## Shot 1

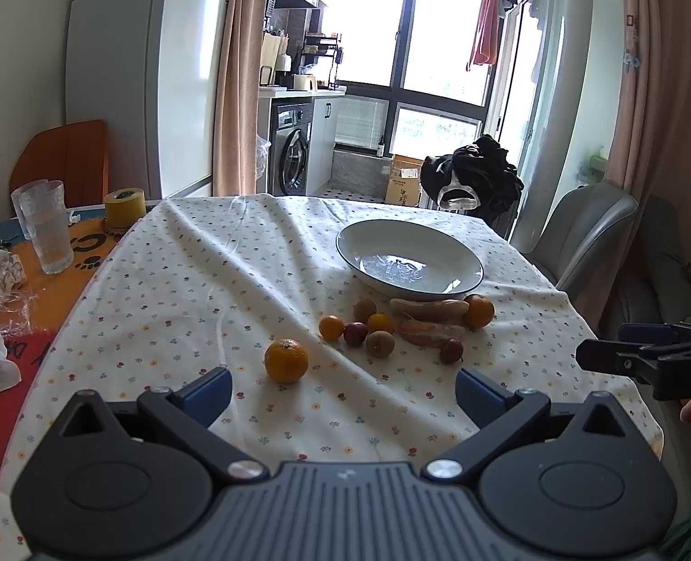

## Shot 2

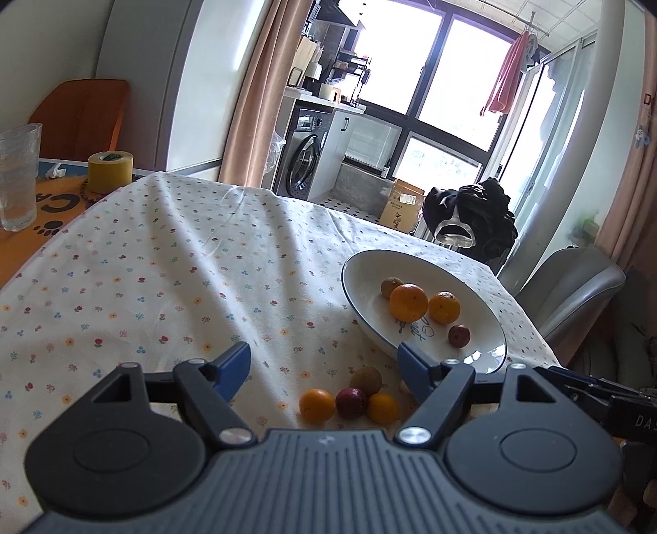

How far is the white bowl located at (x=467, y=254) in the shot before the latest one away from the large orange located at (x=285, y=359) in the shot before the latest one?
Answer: Around 33.4 cm.
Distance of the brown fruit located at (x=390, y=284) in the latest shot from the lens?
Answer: That's 35.1 cm.
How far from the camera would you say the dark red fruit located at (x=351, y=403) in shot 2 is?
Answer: The camera is 21.1 cm from the dark red fruit located at (x=351, y=403) in shot 2.
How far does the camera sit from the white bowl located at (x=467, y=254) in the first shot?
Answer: Maybe 49.3 cm.
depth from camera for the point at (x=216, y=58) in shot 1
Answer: 103.6 cm or so.
